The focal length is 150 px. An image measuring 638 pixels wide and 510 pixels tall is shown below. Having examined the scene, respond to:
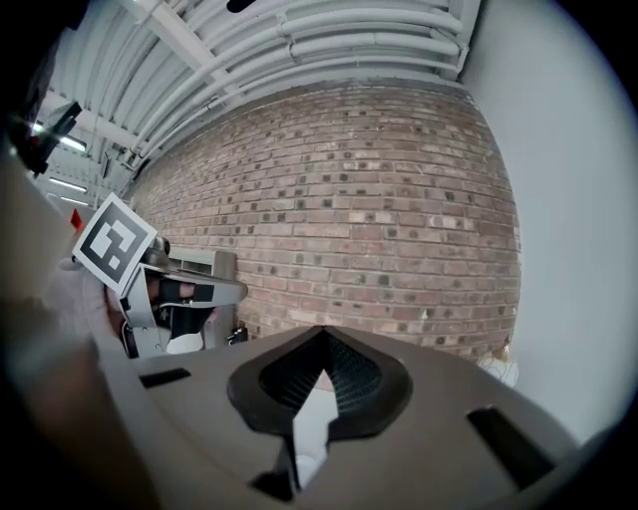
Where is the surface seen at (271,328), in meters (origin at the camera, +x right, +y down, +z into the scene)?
(-0.230, 0.328, 0.609)

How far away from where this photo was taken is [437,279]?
1.583ft

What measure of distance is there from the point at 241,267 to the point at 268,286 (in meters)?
0.175

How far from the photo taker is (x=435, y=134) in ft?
1.675

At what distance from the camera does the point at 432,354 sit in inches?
2.41

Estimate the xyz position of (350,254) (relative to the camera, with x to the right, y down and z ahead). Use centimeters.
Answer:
(9.9, 0.2, 56.2)

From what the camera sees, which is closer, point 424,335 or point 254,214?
point 424,335

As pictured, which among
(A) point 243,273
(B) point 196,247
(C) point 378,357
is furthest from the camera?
(B) point 196,247

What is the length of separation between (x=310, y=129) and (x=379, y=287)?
0.819 metres

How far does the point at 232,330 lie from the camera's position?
2.051 feet

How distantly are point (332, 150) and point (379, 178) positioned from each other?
25.5cm

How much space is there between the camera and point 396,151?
0.549 meters

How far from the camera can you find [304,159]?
0.640 m

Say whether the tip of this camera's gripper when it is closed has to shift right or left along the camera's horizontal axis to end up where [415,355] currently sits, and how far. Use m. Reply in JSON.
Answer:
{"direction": "right", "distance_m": 0.054}

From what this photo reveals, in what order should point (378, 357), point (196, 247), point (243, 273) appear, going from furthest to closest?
point (196, 247)
point (243, 273)
point (378, 357)

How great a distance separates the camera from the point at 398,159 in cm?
54.5

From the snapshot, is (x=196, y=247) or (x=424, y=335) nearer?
(x=424, y=335)

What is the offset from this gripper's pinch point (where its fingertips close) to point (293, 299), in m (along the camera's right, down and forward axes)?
(-0.117, 0.132, 0.490)

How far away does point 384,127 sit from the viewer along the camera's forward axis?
569 millimetres

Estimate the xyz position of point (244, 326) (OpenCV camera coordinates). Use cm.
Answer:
(-38.2, 34.9, 64.1)

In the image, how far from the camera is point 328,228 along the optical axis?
1.928ft

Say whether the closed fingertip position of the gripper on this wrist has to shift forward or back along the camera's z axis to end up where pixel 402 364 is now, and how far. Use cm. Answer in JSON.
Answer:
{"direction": "back", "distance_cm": 5.0}

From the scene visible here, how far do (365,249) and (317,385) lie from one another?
0.623 m

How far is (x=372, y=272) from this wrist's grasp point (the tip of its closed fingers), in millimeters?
471

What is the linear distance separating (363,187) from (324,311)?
51.4cm

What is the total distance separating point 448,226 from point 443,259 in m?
0.131

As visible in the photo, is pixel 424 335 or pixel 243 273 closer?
pixel 424 335
